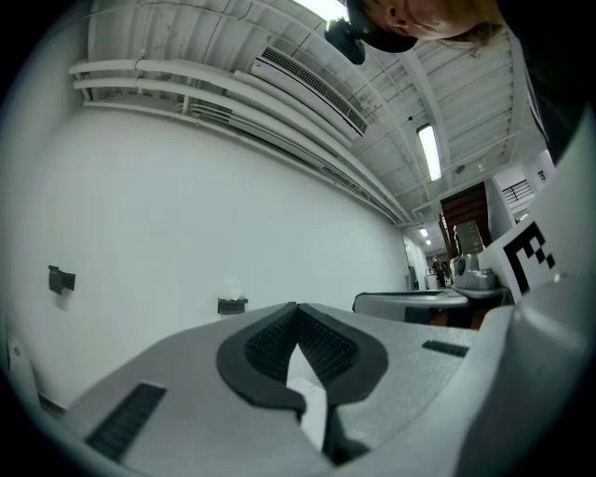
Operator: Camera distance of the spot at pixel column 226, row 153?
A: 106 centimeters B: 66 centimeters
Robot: A
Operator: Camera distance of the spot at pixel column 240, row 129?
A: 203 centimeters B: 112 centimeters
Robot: B
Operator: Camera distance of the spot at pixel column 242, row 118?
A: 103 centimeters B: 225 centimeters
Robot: A
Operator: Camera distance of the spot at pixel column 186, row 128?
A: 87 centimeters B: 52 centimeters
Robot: A
